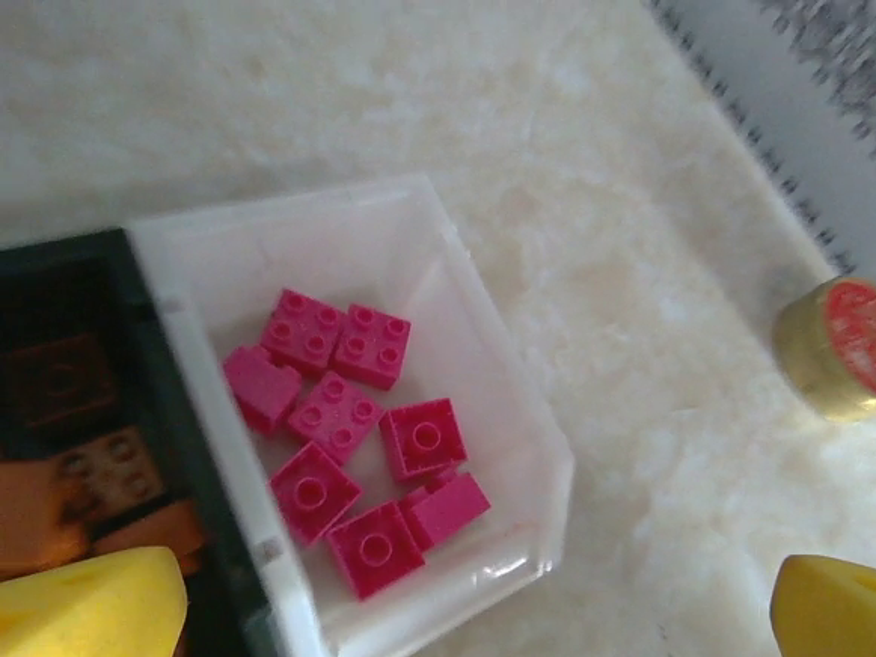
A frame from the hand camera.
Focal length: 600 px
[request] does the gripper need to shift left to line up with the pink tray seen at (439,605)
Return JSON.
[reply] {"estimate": true}
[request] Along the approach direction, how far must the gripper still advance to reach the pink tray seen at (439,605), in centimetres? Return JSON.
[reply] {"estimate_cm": 9.7}
